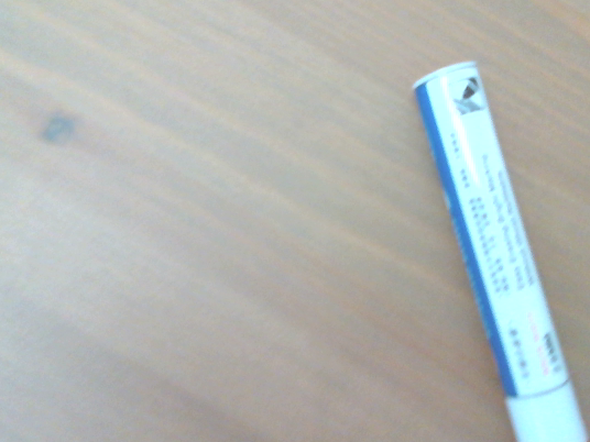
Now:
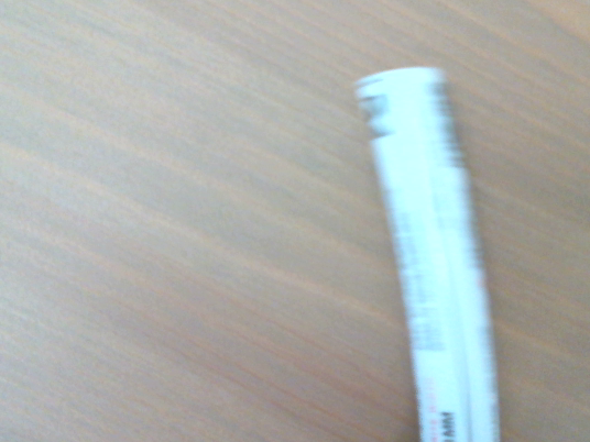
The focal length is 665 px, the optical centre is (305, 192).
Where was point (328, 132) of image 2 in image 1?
[400, 123]
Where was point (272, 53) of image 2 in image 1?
[358, 57]
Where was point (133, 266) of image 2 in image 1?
[238, 223]
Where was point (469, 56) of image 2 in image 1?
[517, 67]
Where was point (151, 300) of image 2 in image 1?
[251, 252]
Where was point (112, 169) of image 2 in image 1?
[225, 144]
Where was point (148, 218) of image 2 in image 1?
[251, 185]
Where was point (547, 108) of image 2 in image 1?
[579, 112]
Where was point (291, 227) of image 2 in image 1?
[366, 198]
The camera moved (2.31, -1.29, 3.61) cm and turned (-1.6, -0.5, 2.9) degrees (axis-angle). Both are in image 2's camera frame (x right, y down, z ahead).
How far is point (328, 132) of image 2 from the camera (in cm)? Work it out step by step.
Same point in image 1: (400, 123)
Lens distortion: small
Without the rotation = (400, 123) rotated by (1.6, 0.5, -2.9) degrees = (402, 99)
Parallax in x = 402 - 328 = 74 px
Pixels from centre = 402 - 305 = 97 px
Depth = (focal length * move right - pixels from centre * move ahead) / parallax = (665 * 2.31 - 97 * 3.61) / 74 = (1536.15 - 350.17) / 74 = 1185.98 / 74 = 16.0 cm
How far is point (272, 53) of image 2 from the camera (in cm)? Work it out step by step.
Same point in image 1: (358, 57)
Lens distortion: small
Without the rotation = (358, 57) rotated by (1.6, 0.5, -2.9) degrees = (357, 35)
Parallax in x = 357 - 272 = 85 px
Pixels from centre = 357 - 305 = 52 px
Depth = (focal length * move right - pixels from centre * move ahead) / parallax = (665 * 2.31 - 52 * 3.61) / 85 = (1536.15 - 187.72) / 85 = 1348.43 / 85 = 15.9 cm
